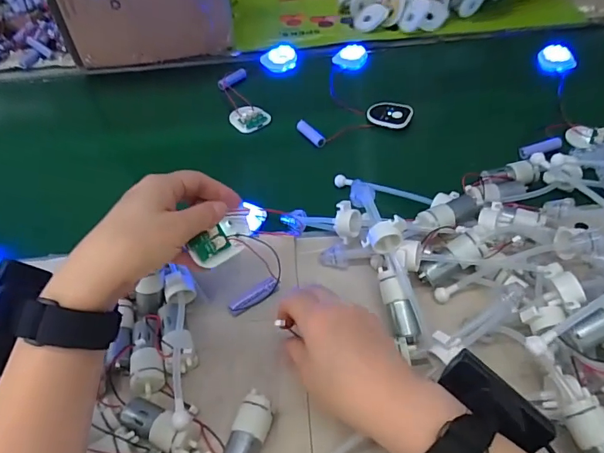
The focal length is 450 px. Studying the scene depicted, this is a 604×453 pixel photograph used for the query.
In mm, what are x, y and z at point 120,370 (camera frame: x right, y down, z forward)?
(-153, 121, 380)

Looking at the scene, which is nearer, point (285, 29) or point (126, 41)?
point (126, 41)

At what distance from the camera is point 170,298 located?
0.408 m

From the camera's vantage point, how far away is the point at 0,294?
26.8 cm

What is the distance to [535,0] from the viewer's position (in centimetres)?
84.5

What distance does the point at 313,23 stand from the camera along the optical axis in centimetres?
82.7

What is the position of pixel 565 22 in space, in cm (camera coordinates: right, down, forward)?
(45.3, -35.0, 77.5)

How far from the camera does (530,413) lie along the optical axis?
284 millimetres

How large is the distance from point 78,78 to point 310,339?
0.702 metres

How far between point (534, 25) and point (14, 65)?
90.4 centimetres

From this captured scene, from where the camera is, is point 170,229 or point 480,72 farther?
point 480,72

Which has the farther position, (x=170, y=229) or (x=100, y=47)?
(x=100, y=47)

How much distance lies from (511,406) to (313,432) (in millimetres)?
146

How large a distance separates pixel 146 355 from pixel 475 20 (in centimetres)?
76.0

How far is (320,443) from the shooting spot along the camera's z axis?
34.1 centimetres

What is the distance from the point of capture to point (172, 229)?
291 mm

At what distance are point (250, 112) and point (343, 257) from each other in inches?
12.20

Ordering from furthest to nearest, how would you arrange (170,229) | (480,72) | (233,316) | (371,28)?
1. (480,72)
2. (371,28)
3. (233,316)
4. (170,229)

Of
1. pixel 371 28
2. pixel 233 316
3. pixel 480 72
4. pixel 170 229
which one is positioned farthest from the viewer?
pixel 480 72

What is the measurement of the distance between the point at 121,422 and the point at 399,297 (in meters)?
0.243

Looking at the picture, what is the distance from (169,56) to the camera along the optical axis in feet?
2.462

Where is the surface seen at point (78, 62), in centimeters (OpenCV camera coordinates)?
(-36.8, -27.0, 74.2)

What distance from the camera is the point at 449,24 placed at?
0.775 meters
